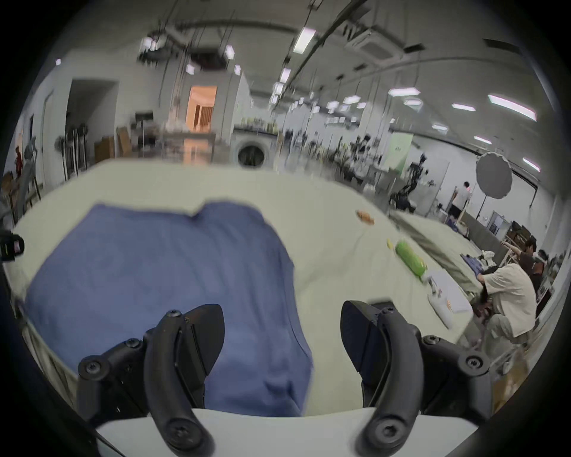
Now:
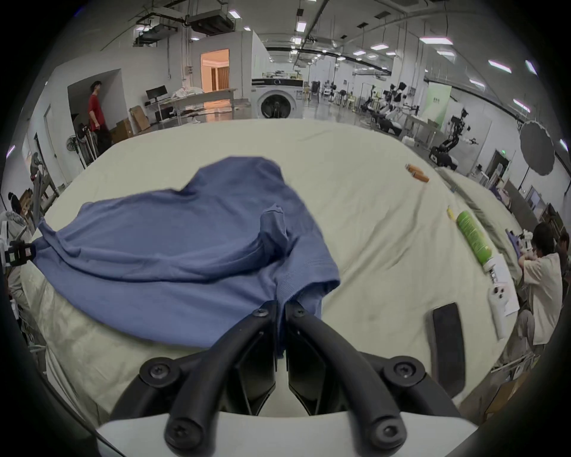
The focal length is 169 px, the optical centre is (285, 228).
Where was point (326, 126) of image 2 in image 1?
[293, 179]
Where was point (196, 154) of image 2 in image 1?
[191, 193]
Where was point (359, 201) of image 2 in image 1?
[313, 237]
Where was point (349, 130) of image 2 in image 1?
[312, 183]
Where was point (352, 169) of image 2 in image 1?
[310, 215]
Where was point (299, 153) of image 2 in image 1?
[271, 202]
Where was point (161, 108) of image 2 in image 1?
[145, 134]
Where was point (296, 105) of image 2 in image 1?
[269, 155]
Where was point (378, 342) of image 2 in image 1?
[328, 317]
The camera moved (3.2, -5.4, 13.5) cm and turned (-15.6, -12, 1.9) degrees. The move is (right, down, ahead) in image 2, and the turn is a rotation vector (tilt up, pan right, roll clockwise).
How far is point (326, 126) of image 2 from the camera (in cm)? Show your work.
Same point in image 1: (293, 179)
Lens distortion: too large to triangulate
Estimated depth ≈ 73.6 cm
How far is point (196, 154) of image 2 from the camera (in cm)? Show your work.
Same point in image 1: (191, 193)
Lens distortion: too large to triangulate
Estimated depth ≈ 44.7 cm
